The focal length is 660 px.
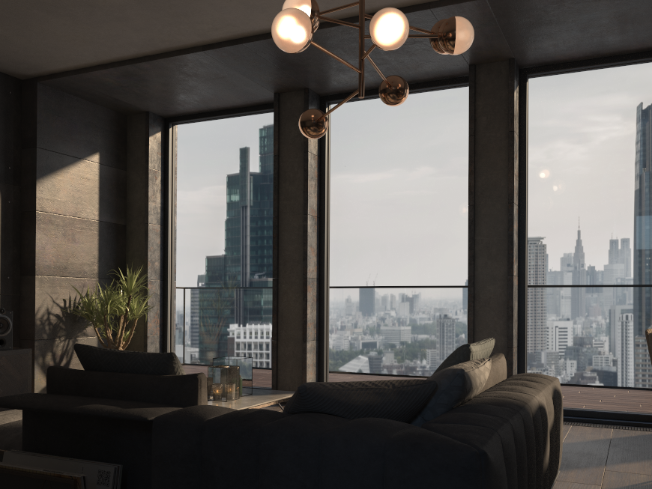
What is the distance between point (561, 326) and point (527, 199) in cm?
113

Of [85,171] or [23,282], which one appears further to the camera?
[85,171]

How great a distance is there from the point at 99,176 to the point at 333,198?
2476 millimetres

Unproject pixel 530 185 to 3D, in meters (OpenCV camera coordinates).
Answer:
(1.76, -0.51, 5.76)

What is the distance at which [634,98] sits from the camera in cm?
547

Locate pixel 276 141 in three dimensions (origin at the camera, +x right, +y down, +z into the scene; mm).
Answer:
(-483, -991, 6541)

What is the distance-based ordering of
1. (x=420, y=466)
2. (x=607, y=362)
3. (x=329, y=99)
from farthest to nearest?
(x=329, y=99) → (x=607, y=362) → (x=420, y=466)

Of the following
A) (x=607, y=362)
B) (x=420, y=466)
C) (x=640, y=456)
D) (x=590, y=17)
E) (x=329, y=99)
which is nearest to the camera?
(x=420, y=466)

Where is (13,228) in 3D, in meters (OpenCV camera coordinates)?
(-2.91, -0.15, 6.23)

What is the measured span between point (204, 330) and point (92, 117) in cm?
248

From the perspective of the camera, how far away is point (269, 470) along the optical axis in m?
1.95

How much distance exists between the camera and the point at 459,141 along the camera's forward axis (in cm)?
606

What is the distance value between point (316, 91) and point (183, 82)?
1.26m

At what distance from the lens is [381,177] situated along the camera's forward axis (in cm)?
636

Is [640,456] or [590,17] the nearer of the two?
[640,456]

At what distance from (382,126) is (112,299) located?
3.10 m

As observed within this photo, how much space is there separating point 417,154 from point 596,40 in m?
1.75

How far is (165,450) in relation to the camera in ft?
6.96

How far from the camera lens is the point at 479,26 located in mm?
5015

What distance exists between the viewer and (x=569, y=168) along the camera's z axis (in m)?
5.63

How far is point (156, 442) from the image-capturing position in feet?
7.06

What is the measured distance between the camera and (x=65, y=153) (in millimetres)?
6596
